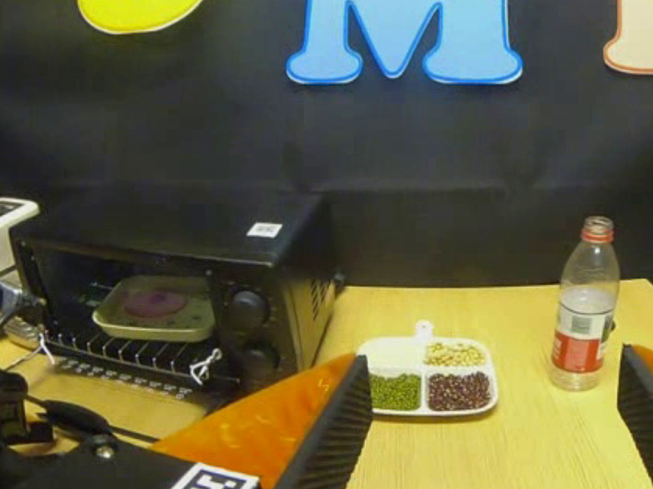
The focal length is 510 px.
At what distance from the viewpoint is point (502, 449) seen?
0.40m

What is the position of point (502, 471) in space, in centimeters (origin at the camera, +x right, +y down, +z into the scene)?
(13.1, 23.1, 37.7)

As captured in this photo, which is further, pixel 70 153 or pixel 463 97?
pixel 70 153

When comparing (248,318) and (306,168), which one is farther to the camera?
(306,168)

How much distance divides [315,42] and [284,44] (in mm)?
47

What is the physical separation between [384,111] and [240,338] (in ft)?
1.29

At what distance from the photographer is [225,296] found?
0.46m

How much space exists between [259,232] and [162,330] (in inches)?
6.49

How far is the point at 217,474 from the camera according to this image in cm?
8.7

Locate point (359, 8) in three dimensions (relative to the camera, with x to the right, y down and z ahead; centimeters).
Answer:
(2.9, -35.8, 60.8)

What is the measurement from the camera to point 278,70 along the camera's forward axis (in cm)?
66.8

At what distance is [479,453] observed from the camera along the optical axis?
40.4cm

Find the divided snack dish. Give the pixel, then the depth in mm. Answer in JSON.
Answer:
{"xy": [429, 376], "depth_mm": 520}

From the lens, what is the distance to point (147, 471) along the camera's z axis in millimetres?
85

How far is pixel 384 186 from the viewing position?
0.70 meters

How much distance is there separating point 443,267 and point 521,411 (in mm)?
321

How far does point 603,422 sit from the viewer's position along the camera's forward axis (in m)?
0.40

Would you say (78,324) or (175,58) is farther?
(175,58)
